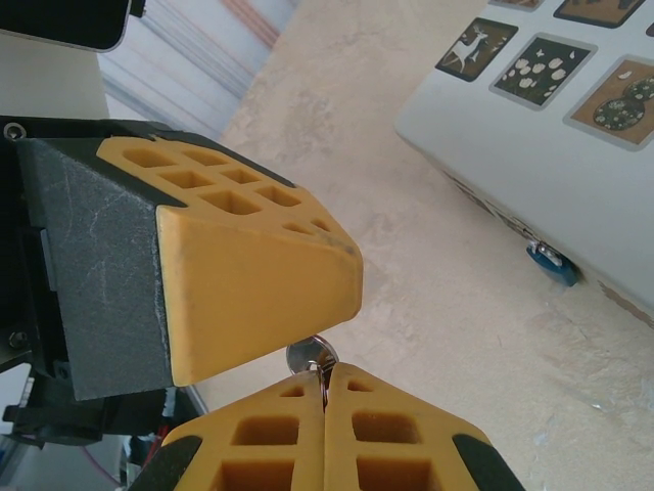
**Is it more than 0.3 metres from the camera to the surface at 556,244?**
no

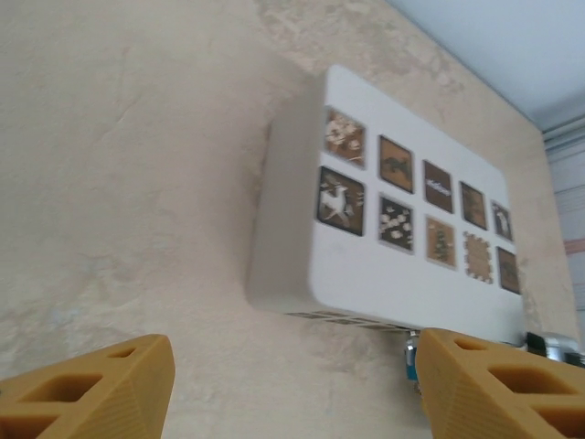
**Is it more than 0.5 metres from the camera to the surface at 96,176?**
no

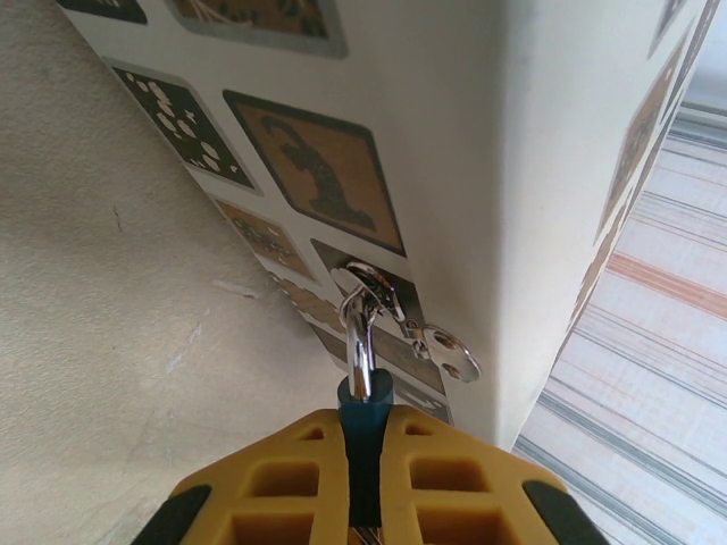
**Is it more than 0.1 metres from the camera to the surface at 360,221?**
no

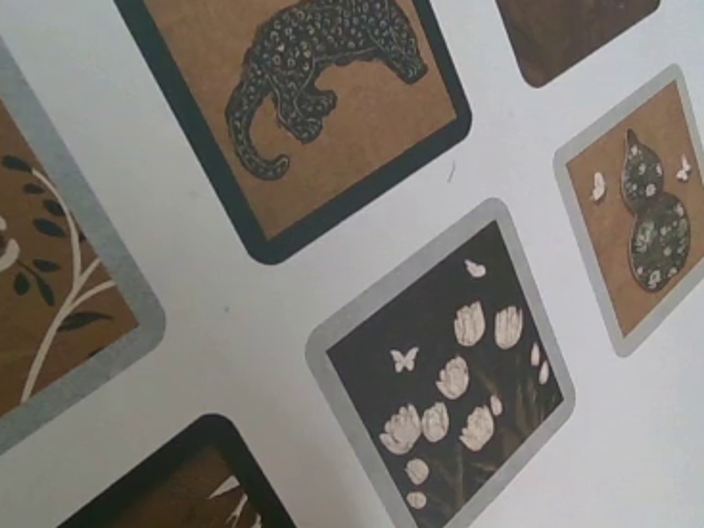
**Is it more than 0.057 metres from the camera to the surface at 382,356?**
yes

